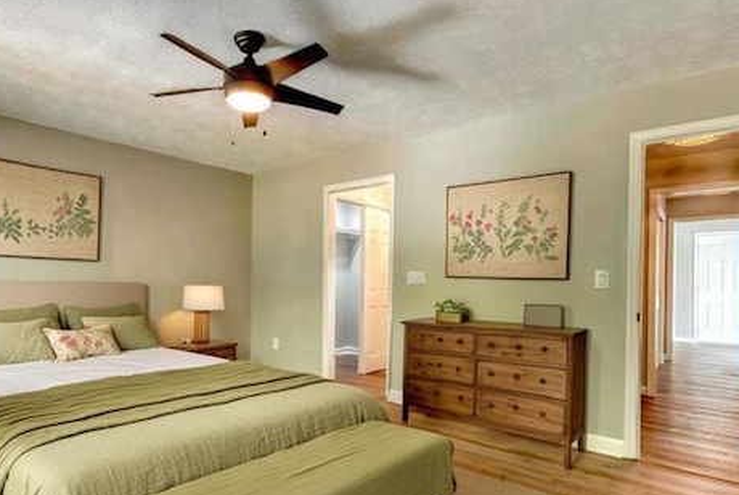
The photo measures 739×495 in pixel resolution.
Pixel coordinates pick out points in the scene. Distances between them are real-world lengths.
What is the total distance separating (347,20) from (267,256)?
11.6ft

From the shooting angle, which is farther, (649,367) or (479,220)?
(649,367)

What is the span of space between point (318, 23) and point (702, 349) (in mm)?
9330

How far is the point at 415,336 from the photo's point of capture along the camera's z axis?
3.90m

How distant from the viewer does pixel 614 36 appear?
280cm

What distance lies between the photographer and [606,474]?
309cm

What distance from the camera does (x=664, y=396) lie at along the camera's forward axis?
17.3 feet

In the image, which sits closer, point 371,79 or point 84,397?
point 84,397

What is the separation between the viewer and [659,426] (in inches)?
163

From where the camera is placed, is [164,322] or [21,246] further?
[164,322]

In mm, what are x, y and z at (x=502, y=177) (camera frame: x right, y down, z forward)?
(1022, -538, 4073)

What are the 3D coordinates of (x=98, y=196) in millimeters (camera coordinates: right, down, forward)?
(-2462, -459, 4253)

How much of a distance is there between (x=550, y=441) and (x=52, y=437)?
9.49 feet

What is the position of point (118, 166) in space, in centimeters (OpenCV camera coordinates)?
(-237, -76, 444)

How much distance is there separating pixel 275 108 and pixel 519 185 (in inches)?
76.7

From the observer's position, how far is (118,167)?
4439 mm

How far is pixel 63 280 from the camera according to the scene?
3.97 m

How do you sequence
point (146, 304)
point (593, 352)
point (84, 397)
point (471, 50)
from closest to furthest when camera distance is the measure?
1. point (84, 397)
2. point (471, 50)
3. point (593, 352)
4. point (146, 304)

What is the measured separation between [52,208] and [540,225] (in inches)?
155

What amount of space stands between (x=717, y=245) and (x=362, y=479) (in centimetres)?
1086

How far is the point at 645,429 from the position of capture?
4043mm

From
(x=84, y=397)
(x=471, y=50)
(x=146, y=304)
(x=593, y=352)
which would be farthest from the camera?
(x=146, y=304)

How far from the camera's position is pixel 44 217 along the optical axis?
3.86m
